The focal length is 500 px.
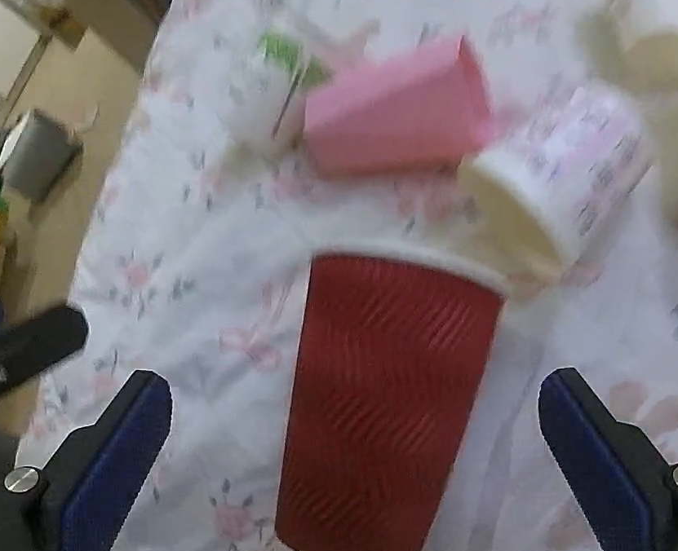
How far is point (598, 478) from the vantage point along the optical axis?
0.266 ft

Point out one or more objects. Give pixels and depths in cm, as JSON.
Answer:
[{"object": "red cup", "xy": [386, 422], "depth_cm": 17.2}]

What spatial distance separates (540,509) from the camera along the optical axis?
0.185m

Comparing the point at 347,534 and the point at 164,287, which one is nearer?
the point at 347,534

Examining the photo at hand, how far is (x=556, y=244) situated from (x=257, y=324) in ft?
0.559

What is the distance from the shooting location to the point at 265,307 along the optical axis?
0.942 ft

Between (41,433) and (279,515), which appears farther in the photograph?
(41,433)

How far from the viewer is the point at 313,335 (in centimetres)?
19.1

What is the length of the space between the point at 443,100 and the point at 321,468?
172 mm

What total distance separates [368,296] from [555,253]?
79 mm

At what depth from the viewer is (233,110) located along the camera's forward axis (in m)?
0.291

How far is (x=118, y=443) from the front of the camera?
0.295 feet

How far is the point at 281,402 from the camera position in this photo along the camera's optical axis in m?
0.260

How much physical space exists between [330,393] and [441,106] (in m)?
0.143

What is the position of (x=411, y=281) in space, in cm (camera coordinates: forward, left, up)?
(17.5, -2.5, -0.2)

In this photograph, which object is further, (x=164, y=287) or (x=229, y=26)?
(x=229, y=26)

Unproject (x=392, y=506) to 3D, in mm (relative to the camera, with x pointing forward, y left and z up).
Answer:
(169, -19, -85)

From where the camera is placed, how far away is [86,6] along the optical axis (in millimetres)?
761
